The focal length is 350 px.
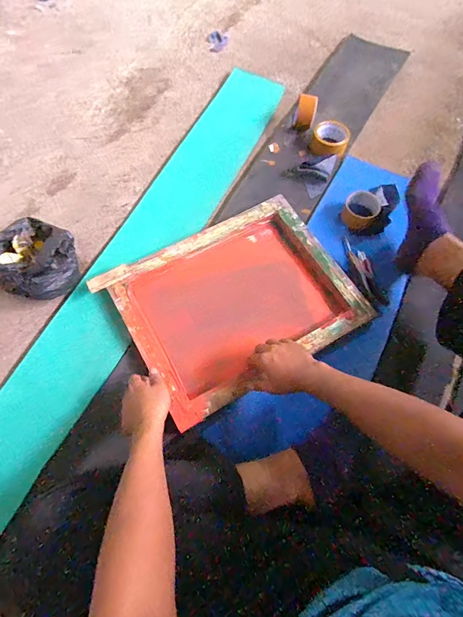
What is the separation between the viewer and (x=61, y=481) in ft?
2.072

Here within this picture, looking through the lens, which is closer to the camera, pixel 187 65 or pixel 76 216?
pixel 76 216

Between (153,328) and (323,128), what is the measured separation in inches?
26.33

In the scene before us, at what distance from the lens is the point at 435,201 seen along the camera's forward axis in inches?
28.23

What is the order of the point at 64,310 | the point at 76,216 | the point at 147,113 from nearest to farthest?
the point at 64,310 → the point at 76,216 → the point at 147,113

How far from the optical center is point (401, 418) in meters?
0.475

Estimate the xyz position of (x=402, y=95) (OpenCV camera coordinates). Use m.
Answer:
(0.505, -0.630, 1.029)

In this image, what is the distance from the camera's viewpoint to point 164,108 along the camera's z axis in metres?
1.007

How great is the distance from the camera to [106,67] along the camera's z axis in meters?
1.033

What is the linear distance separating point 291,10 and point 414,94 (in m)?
0.475

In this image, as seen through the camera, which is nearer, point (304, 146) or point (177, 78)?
point (304, 146)

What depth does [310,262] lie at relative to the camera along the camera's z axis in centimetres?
78.3

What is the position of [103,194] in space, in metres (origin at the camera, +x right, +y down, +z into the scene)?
(-0.326, -0.291, 0.888)

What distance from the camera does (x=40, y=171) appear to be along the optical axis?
2.989ft

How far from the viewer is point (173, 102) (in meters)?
1.017

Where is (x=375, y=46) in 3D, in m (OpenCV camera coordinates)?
(0.432, -0.785, 1.043)

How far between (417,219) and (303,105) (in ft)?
1.346

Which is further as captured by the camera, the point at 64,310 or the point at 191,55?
the point at 191,55

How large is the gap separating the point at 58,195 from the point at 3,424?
554mm

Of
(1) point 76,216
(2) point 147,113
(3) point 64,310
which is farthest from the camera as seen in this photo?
(2) point 147,113

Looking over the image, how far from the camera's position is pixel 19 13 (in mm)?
1117

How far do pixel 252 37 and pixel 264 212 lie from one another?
671 mm

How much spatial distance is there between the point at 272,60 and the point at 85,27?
611 millimetres
